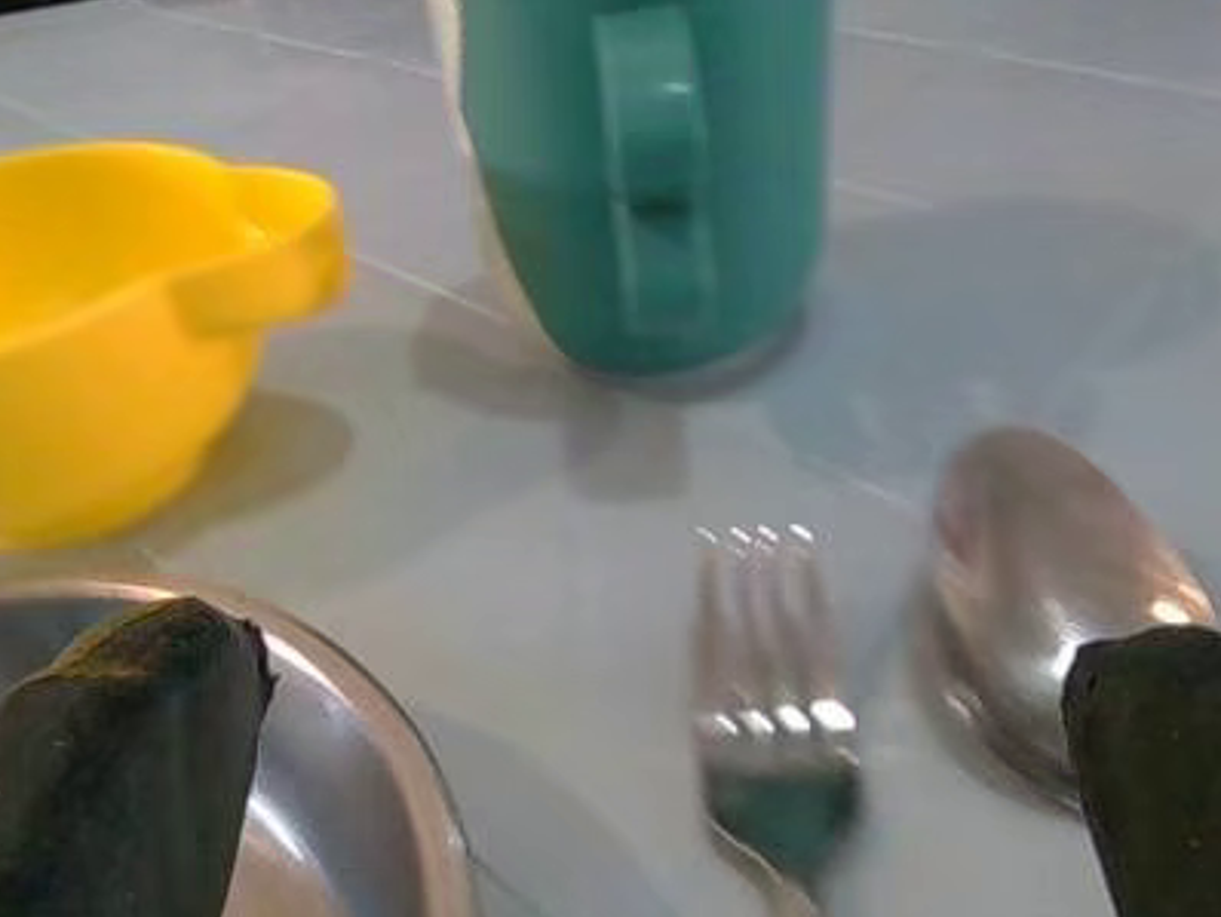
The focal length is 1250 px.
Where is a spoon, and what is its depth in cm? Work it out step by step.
Pixel: (1047, 565)
Edges: (952, 711), (1119, 492)
Size in the image = sqrt((1119 - 952)^2 + (711 - 492)^2) = 275 px
True size ≈ 4.3 cm
Distance from the camera = focal length * true size / size in the image = 1250 * 4.3 / 275 = 19.5 cm
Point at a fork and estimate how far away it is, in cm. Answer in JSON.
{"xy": [774, 722], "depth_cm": 18.8}
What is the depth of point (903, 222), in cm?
32.1
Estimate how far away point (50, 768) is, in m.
0.070
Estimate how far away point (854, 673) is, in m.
0.200
